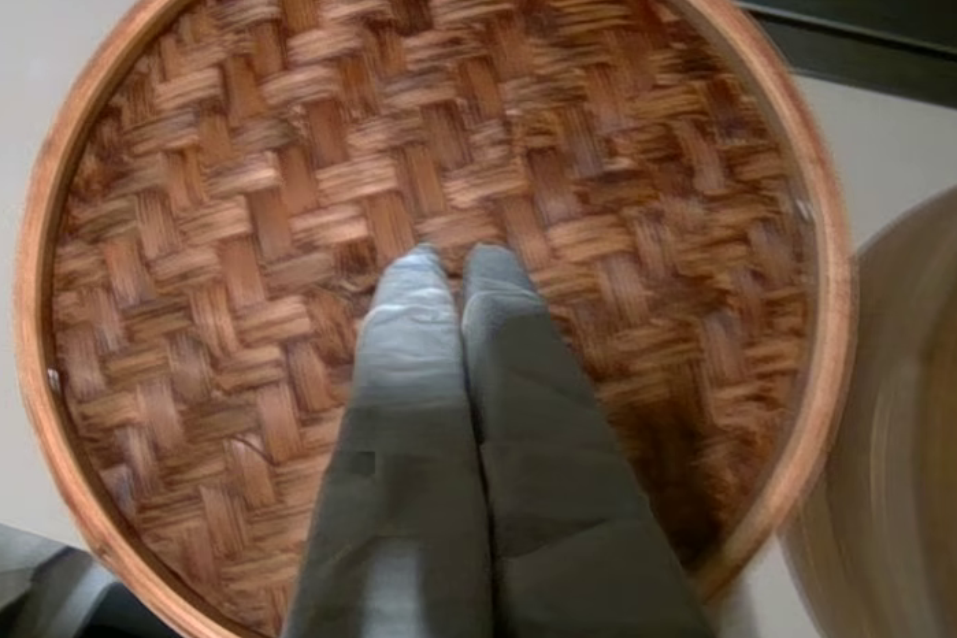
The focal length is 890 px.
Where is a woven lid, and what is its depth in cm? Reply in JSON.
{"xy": [438, 66], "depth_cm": 29.8}
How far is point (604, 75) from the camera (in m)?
0.295
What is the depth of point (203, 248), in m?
0.298
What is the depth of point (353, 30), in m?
0.305
